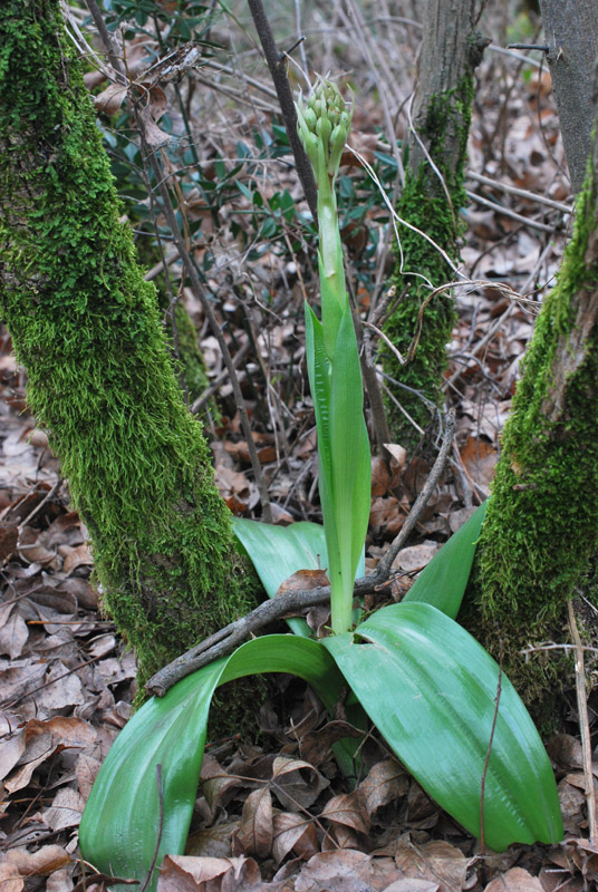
### How much further away from here is the thin stick near column 299, row 597 than the leaf blade near column 453, row 720?
a: 15.2 cm b: 10.1 cm c: 4.4 cm d: 6.7 cm
b

### From this vantage point, how far off is the green flower bud cluster?
a: 116.8 cm b: 76.5 cm c: 50.1 cm
c

### Looking at this photo, what's the depth of the dry brown leaf near column 256, row 825?
a: 73.1 cm b: 50.7 cm
b

### Which one is farther, camera-wise: the spot at pixel column 514, row 729 or the spot at pixel column 132, row 501?
a: the spot at pixel column 132, row 501 b: the spot at pixel column 514, row 729
a

